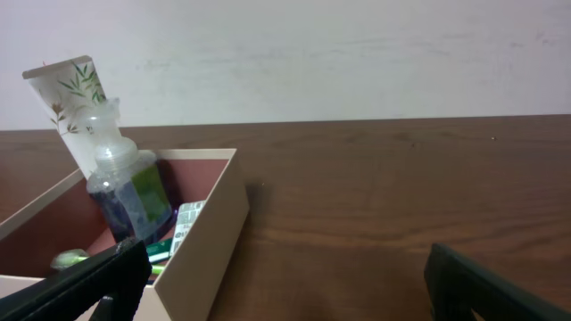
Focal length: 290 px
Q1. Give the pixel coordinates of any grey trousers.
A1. Not in view.

